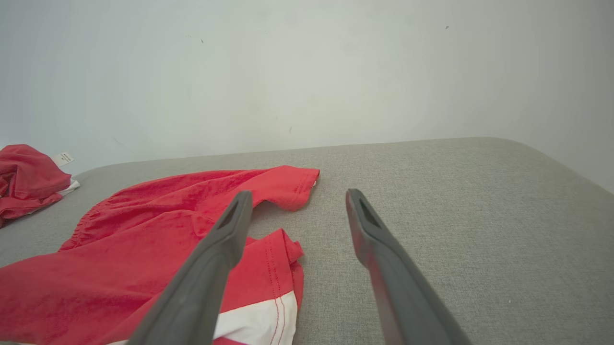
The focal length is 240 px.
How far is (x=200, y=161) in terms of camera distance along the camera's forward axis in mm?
504

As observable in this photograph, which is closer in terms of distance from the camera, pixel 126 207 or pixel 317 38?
pixel 126 207

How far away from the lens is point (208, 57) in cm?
58.9

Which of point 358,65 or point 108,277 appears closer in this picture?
point 108,277

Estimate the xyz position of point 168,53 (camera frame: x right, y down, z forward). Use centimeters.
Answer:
(-36.7, -35.9, 59.6)

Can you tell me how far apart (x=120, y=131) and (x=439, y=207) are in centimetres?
90.6

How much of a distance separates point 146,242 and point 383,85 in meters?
0.57

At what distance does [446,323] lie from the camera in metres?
0.06

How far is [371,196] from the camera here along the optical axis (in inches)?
12.01

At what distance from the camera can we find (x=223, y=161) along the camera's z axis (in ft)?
1.59

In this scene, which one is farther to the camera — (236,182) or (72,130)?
(72,130)

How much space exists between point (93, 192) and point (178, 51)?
15.88 inches

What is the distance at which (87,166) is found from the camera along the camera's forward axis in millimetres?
814

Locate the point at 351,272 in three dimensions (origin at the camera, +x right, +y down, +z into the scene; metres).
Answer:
(0.039, 0.076, 0.219)

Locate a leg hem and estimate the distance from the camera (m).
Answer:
[302,185], 0.310 m

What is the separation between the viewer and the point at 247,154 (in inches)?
20.23

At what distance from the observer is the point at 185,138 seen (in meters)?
0.71

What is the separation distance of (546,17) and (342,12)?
42.2 centimetres
